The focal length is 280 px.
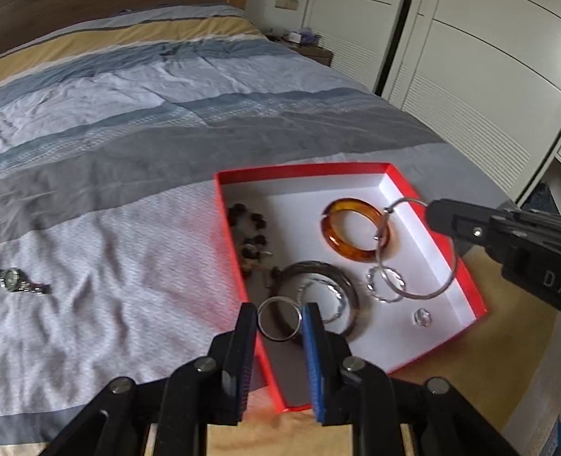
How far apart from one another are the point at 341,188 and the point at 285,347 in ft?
0.632

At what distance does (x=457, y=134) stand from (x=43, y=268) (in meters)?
1.387

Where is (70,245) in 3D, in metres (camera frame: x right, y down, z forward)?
(-0.198, 0.014, 0.210)

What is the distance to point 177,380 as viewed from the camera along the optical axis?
64mm

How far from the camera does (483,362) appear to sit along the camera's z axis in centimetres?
18.8

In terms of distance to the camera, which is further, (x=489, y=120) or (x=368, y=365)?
(x=489, y=120)

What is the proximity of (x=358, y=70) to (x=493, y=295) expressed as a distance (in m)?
1.533

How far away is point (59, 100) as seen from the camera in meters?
0.436

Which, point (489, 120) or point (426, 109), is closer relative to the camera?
point (489, 120)

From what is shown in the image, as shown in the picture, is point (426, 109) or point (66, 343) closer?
point (66, 343)

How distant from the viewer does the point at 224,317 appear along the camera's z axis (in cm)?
19.8

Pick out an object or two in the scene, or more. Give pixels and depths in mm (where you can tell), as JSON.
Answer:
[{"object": "small silver ring", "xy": [280, 337]}, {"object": "watch", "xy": [17, 281]}, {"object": "red box", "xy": [352, 168], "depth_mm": 297}]

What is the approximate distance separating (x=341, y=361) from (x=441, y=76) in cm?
137.1

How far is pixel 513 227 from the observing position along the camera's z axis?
85 millimetres

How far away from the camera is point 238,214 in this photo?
0.857ft

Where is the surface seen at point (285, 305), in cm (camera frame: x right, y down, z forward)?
(0.4, 6.0, 21.3)

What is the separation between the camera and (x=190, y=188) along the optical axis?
0.280 m

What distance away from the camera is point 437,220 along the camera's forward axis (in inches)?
5.35
